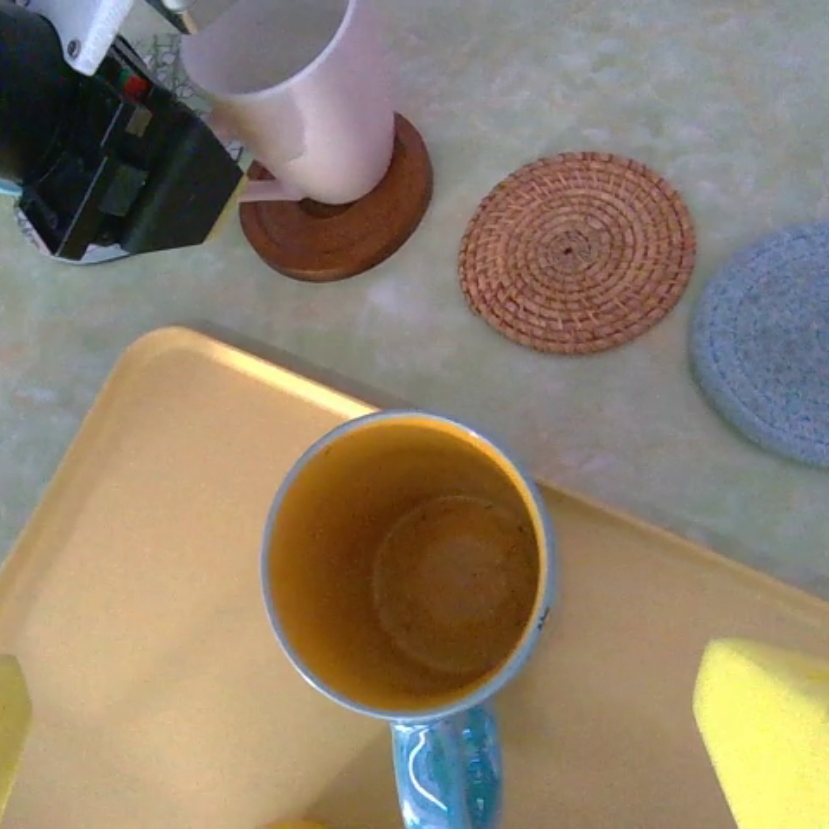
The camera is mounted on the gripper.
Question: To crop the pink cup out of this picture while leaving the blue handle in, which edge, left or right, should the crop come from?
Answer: left

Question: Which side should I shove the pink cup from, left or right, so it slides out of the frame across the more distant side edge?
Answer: left

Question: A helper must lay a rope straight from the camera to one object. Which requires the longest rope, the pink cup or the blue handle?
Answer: the pink cup

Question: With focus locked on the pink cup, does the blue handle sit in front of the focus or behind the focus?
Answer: in front of the focus

